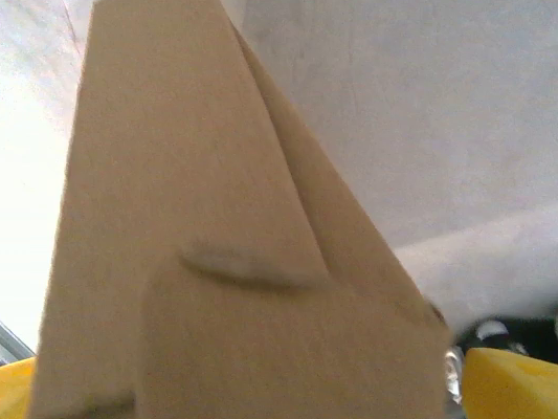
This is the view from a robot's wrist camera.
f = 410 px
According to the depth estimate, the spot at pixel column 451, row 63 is 17.1 cm from the camera.
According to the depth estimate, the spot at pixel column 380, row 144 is 20.3 cm from the camera.
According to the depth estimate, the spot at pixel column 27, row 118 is 18.9 cm from the camera.
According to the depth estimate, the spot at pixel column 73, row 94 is 18.1 cm from the camera.
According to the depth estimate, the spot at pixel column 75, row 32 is 16.0 cm from the camera.
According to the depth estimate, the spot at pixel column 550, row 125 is 19.5 cm from the camera.
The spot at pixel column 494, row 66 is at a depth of 17.3 cm.
